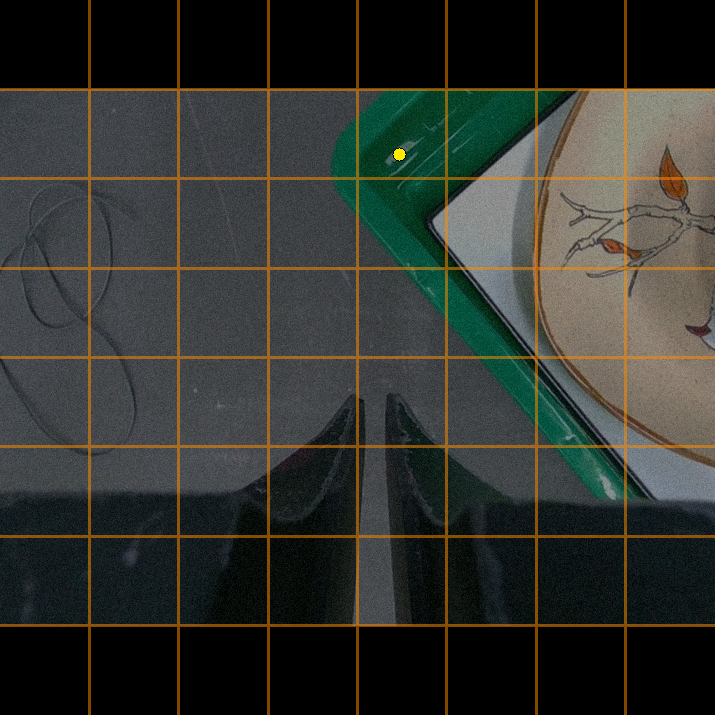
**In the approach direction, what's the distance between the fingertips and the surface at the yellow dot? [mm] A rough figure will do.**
117

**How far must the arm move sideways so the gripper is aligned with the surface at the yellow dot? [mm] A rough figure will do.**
10 to the right

